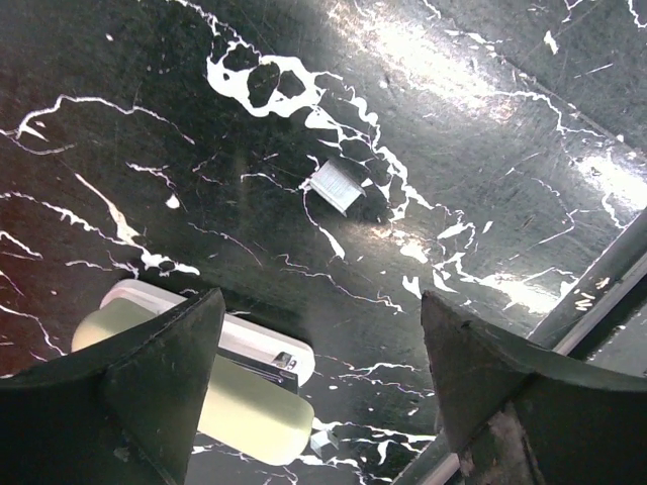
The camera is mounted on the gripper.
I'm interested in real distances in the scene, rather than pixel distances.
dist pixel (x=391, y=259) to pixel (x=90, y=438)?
Roughly 14.4 cm.

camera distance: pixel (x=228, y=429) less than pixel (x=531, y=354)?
No.

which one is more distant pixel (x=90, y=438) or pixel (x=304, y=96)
Pixel (x=304, y=96).

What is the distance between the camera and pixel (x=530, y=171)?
Roughly 17.3 cm.

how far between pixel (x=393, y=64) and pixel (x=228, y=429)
Roughly 15.8 cm.

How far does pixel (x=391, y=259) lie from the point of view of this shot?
Roughly 18.9 cm.

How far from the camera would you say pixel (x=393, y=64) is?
Roughly 14.9 cm.

